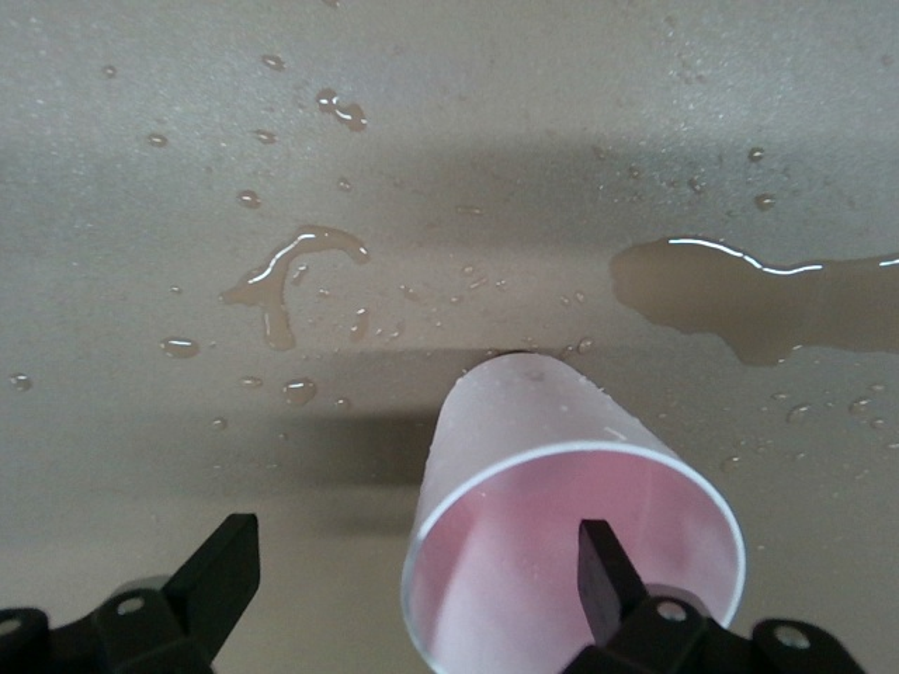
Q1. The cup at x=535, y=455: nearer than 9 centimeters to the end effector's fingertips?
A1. yes

